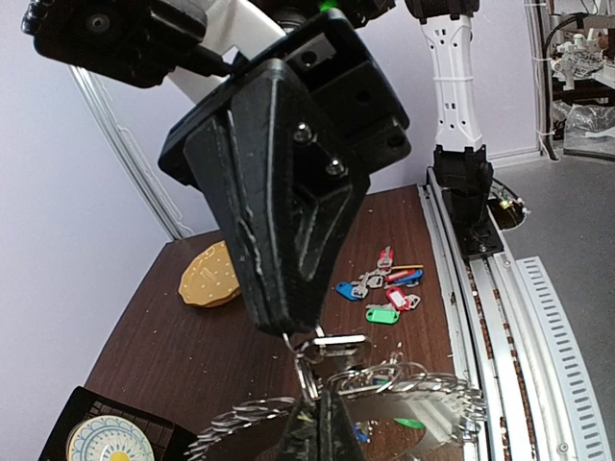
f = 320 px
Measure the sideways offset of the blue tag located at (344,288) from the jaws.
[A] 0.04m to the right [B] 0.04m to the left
A
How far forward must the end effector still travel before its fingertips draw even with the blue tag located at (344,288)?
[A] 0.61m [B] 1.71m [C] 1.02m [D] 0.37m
D
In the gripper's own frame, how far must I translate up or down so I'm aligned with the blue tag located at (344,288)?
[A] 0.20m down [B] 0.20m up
A
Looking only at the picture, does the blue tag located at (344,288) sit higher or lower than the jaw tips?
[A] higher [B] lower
A
